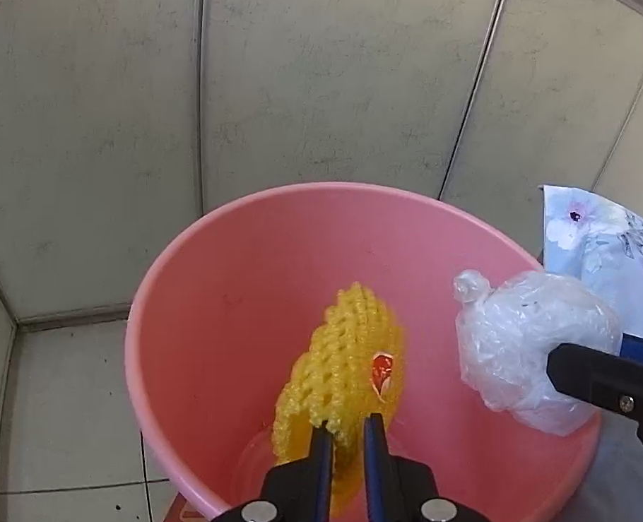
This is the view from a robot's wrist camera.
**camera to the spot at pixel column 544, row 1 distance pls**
50.9 cm.

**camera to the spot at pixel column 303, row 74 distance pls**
53.6 cm.

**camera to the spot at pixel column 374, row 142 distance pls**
63.4 cm.

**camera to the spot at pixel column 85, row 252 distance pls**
61.6 cm.

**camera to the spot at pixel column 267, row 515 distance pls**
6.9 cm.

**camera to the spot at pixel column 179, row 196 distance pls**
60.8 cm.

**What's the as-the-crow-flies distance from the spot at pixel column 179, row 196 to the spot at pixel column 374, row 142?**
29.6 cm.

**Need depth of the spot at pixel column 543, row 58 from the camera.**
58.1 cm.

